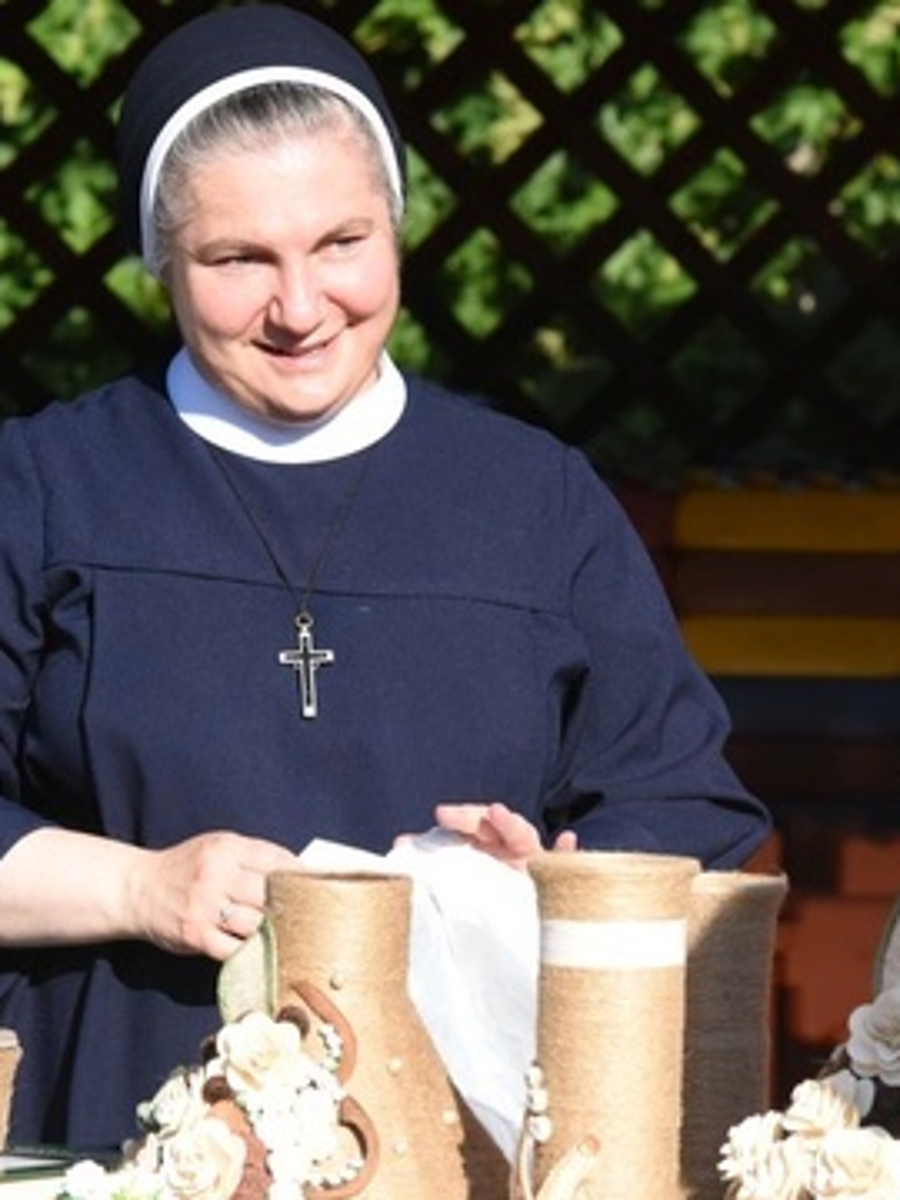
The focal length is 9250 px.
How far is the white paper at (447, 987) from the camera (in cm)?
470.5
